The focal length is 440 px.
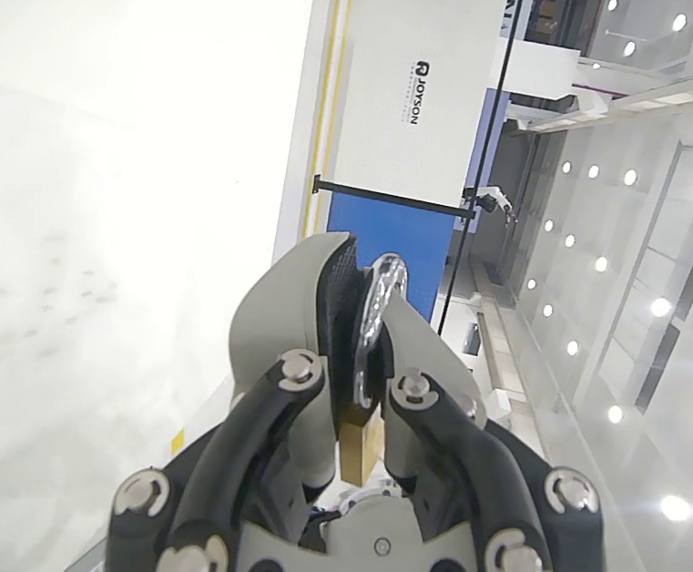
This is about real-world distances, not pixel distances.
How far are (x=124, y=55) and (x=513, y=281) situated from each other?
322.94 inches

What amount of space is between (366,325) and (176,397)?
40.7cm

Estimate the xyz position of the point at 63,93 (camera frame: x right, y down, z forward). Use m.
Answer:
(-0.144, -0.098, 0.220)

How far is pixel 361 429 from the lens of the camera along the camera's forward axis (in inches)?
4.61

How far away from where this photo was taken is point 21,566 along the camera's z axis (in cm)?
29.0

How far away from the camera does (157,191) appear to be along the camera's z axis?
12.86 inches

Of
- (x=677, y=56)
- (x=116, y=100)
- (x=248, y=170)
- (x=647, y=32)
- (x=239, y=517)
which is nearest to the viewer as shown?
(x=239, y=517)

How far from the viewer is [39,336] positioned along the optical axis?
25.2 centimetres

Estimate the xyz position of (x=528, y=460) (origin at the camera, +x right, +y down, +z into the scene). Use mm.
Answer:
(35, 34, 82)

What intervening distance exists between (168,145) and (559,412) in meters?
7.030

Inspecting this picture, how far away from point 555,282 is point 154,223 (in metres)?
7.576

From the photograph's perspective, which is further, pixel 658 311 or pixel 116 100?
pixel 658 311

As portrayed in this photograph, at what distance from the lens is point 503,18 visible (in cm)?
251.0

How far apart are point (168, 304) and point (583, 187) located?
24.671 ft

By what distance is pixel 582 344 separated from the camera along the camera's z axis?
617.7cm

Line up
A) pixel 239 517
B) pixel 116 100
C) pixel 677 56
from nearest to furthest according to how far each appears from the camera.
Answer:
pixel 239 517, pixel 116 100, pixel 677 56

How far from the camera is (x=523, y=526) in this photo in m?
0.065

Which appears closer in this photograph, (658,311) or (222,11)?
(222,11)

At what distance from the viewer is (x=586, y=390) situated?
5832mm

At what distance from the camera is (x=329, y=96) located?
9.467 feet

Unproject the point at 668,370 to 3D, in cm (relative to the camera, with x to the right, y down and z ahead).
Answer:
(362.5, 95.1, 463.0)

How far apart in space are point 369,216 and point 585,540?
308.1 cm
